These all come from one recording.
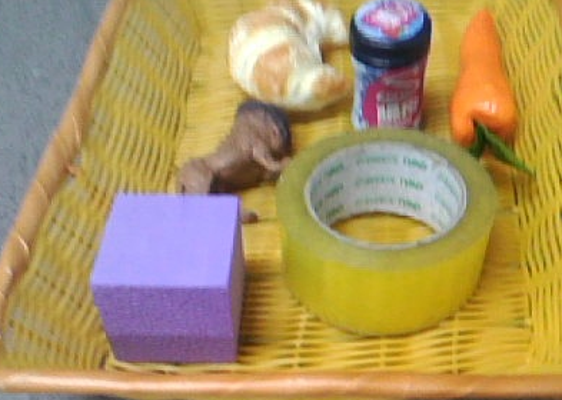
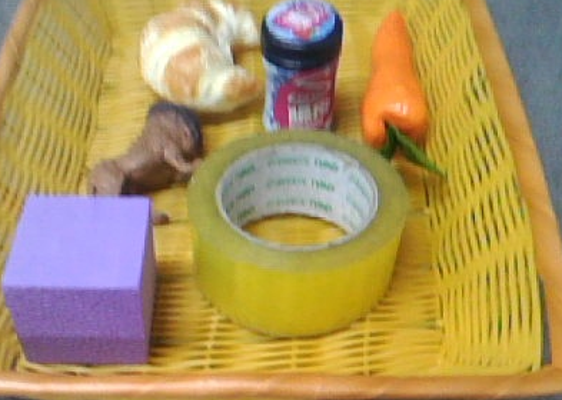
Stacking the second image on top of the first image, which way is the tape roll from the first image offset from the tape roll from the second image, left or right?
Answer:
Right.
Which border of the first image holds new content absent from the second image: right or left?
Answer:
Left.
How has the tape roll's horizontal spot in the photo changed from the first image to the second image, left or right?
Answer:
Left.
